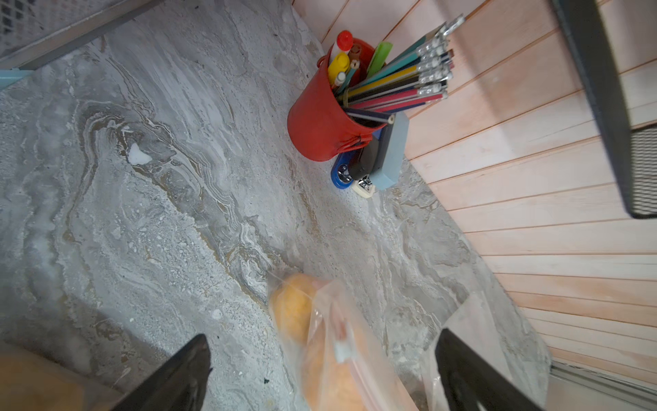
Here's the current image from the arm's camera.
Input: quick q: the grey stapler at pixel x=388, y=152 farther from cam than the red pencil cup at pixel x=320, y=121? Return a boolean.
Output: True
Input: quick q: point x=129, y=23 farther from cam than point x=467, y=336? Return a boolean.
Output: False
Input: quick q: point x=322, y=31 farther from cam than point x=216, y=395? Return a boolean.
Output: True
Input: Estimate how far from the lens point x=117, y=154 is. (in mm) No need to be exact.
Output: 231
Input: Is the camera more than 200 mm away from point x=257, y=234? Return a boolean.
Output: True
Input: Along the viewing direction, how far away is point x=74, y=106? (in mm) No need to be exact.
Output: 219
